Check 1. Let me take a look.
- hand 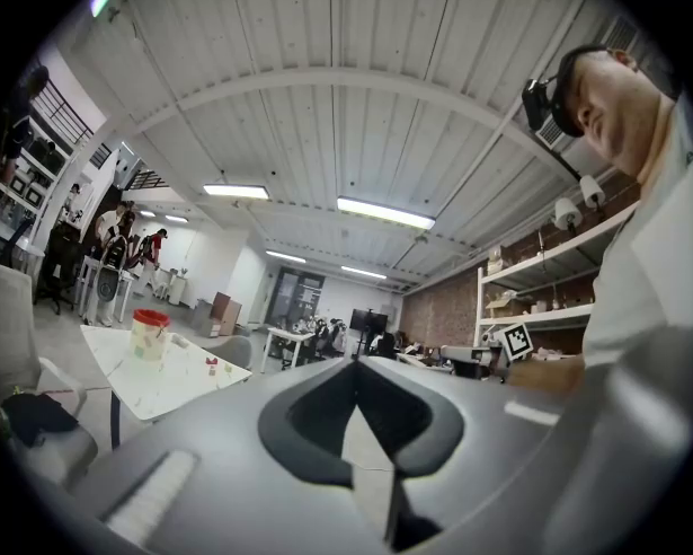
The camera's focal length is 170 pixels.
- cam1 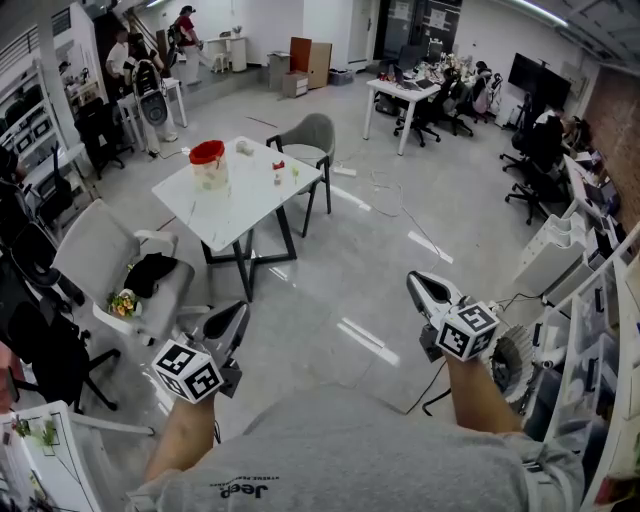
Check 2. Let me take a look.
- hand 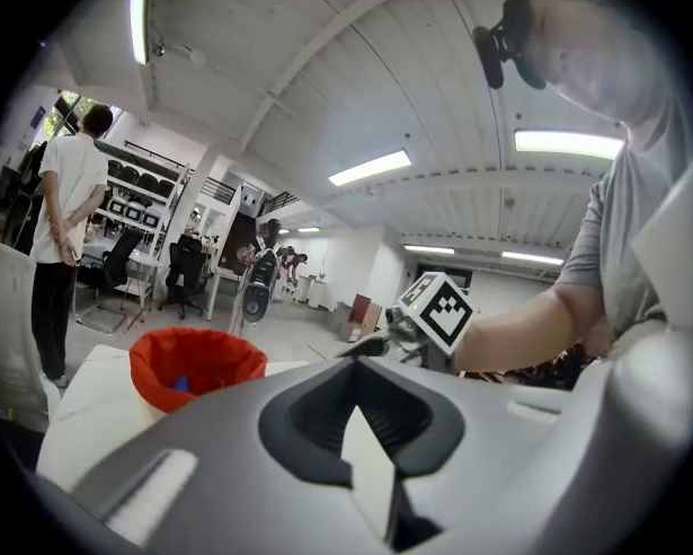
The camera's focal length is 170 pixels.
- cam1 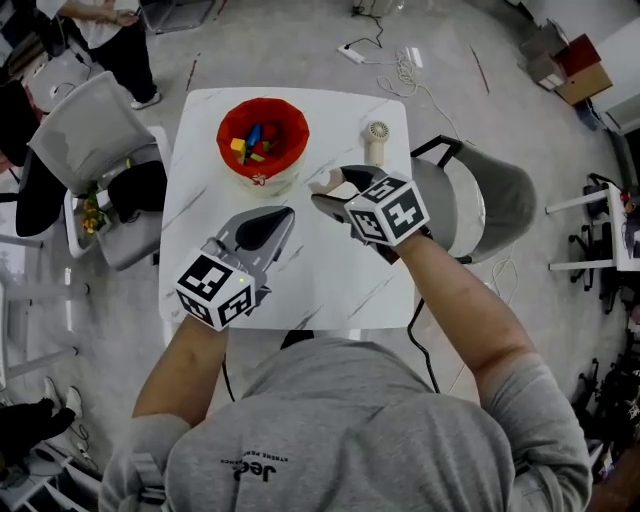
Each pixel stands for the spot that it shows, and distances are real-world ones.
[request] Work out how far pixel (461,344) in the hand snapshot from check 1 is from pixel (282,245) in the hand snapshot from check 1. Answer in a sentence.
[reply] It comes to 507 centimeters.
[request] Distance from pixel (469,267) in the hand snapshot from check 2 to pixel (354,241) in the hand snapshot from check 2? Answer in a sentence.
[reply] It's about 314 centimeters.
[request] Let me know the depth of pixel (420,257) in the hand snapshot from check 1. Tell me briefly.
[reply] Depth: 365 centimeters.
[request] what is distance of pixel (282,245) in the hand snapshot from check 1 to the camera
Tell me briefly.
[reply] Maybe 494 centimeters.
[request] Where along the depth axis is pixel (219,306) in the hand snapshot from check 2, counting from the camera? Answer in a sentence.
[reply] The camera is 279 centimeters from pixel (219,306) in the hand snapshot from check 2.
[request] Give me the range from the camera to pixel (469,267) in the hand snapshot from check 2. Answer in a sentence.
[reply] I'd say 380 centimeters.
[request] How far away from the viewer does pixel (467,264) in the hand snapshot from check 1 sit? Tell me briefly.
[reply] Roughly 258 centimeters from the viewpoint.
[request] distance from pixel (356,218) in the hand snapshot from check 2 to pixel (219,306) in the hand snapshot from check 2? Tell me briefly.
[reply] About 373 centimeters apart.
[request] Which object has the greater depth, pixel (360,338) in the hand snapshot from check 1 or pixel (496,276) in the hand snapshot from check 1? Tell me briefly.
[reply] pixel (360,338) in the hand snapshot from check 1
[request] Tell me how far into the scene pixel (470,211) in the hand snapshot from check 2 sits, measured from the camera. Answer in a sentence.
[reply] That's 240 centimeters.
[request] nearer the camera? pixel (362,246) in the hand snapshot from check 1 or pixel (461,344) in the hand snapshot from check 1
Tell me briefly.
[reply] Closer: pixel (461,344) in the hand snapshot from check 1
